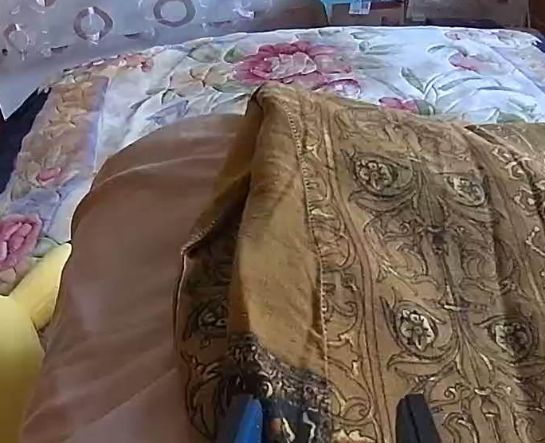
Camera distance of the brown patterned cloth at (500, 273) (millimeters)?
180 mm
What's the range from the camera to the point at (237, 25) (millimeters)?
1838 mm
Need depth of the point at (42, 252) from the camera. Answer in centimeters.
56.0 cm
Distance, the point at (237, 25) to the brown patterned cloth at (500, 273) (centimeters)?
185.4 cm
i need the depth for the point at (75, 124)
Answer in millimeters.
877 mm
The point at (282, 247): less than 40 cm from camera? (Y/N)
Y
